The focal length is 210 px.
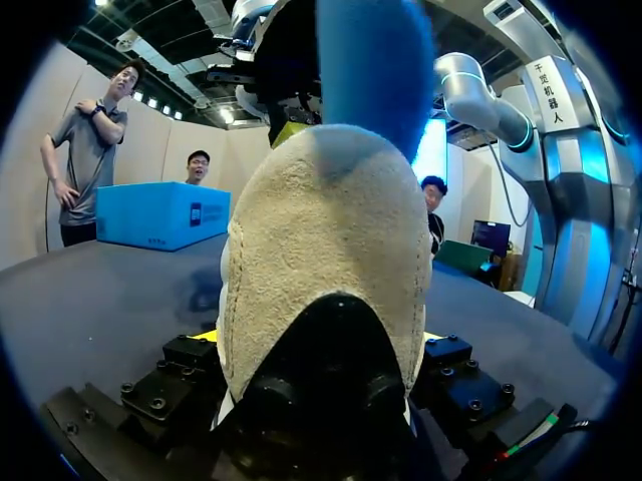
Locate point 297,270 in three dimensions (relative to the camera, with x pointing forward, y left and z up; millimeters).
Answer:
(66, 7, -8)

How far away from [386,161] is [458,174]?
2.760 meters

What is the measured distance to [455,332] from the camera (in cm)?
17.2

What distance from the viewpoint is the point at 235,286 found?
0.065 metres

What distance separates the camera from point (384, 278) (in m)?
0.067

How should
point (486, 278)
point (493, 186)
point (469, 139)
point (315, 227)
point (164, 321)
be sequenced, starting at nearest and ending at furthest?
point (315, 227) → point (164, 321) → point (486, 278) → point (493, 186) → point (469, 139)

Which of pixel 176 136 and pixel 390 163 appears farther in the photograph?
pixel 176 136

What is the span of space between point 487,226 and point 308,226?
105.75 inches

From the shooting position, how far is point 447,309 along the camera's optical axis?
23.0 cm

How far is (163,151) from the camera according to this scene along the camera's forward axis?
69.71 inches

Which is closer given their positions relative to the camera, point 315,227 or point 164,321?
point 315,227

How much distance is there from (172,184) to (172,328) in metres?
0.316

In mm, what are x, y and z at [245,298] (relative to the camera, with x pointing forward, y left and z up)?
(64, 24, -17)

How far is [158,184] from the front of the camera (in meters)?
0.323

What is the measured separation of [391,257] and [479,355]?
0.161 metres

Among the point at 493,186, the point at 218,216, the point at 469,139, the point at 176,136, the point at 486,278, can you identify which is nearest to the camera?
the point at 218,216

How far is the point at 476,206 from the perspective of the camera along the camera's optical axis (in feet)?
7.339

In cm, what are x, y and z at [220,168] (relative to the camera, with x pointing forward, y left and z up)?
(244.7, 130.5, 100.2)

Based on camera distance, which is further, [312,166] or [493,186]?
[493,186]

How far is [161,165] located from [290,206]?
8.744ft

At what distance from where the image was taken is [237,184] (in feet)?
8.058

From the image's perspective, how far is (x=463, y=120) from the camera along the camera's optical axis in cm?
35.1

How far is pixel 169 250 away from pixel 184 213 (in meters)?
0.087
